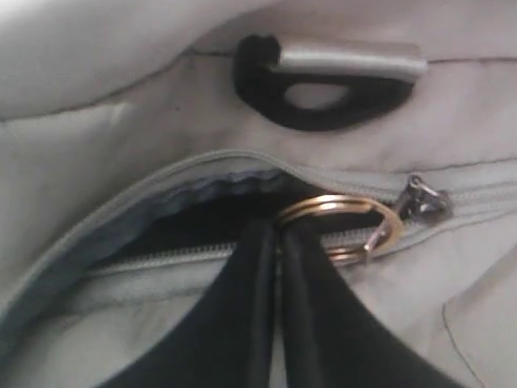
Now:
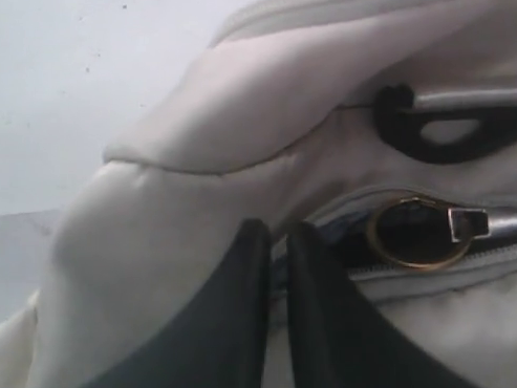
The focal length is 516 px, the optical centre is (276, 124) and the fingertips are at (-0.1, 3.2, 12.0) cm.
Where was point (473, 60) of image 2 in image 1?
[350, 17]
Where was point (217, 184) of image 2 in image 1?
out of view
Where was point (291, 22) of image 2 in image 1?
out of view
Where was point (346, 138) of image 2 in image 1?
[195, 91]
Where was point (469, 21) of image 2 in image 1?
out of view
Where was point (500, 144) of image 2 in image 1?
[366, 116]
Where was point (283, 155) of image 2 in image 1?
[106, 104]
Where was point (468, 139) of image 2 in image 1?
[333, 108]
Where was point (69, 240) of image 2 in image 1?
out of view
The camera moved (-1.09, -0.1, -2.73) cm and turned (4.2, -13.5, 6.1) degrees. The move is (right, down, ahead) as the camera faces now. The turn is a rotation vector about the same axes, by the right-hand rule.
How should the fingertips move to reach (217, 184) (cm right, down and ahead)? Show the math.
Match in image 1: out of view, so can't triangulate
Estimated depth: about 12.0 cm
Right of the camera = (x - centre x) * depth / focal length = (217 - 276) * 12.0 / 516 = -1.4 cm
Down from the camera = (y - centre y) * depth / focal length = (184 - 124) * 12.0 / 516 = 1.4 cm
From the fingertips = (right, down, depth) - fingertips = (-1.4, 1.4, 12.0) - (-0.1, 3.2, 12.0) = (-1.3, -1.8, 0.0) cm
If I closed now, would that point be between the fingertips? maybe
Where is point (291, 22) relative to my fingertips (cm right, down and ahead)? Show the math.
Match in image 1: out of view, so can't triangulate
Estimated depth: about 12.4 cm
Right of the camera = (x - centre x) * depth / focal length = (291 - 276) * 12.4 / 516 = 0.4 cm
Down from the camera = (y - centre y) * depth / focal length = (22 - 124) * 12.4 / 516 = -2.5 cm
From the fingertips = (right, down, depth) - fingertips = (0.4, -2.5, 12.4) - (-0.1, 3.2, 12.0) = (0.5, -5.7, 0.4) cm
If I closed now, would that point be between the fingertips? no
